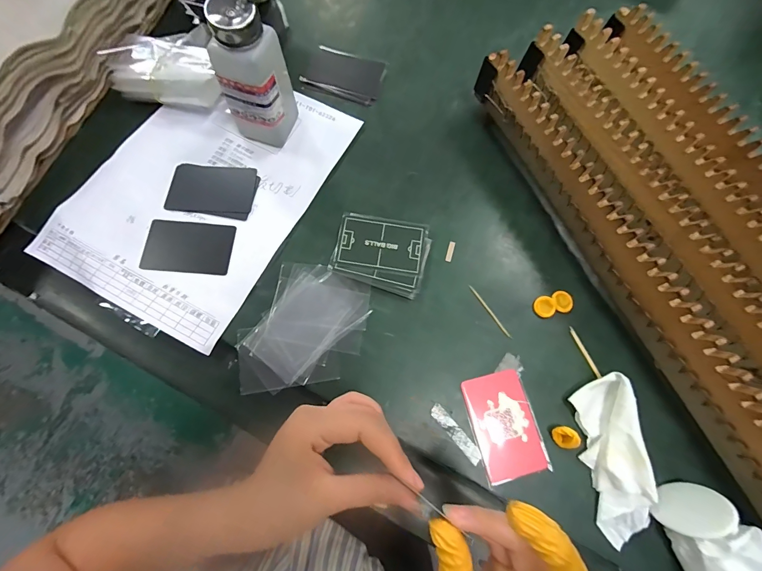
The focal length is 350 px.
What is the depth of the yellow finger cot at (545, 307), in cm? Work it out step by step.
Edge pixels: (532, 307), (556, 307)
True span ~ 2.3 cm
Apparent span = 556 - 532 = 24 px
Depth = focal length * true span / apparent span = 350 * 2.3 / 24 = 33.5 cm
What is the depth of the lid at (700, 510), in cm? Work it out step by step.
Edge pixels: (653, 505), (738, 529)
True span ~ 6.9 cm
Apparent span = sqrt((738 - 653)**2 + (529 - 505)**2) = 88 px
Depth = focal length * true span / apparent span = 350 * 6.9 / 88 = 27.4 cm
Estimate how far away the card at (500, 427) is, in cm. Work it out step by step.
Edge pixels: (488, 374), (521, 476)
True span ~ 9.6 cm
Apparent span = sqrt((521 - 488)**2 + (476 - 374)**2) = 107 px
Depth = focal length * true span / apparent span = 350 * 9.6 / 107 = 31.4 cm
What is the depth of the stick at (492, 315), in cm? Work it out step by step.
Edge pixels: (469, 285), (510, 338)
True span ~ 6.5 cm
Apparent span = sqrt((510 - 469)**2 + (338 - 285)**2) = 67 px
Depth = focal length * true span / apparent span = 350 * 6.5 / 67 = 34.0 cm
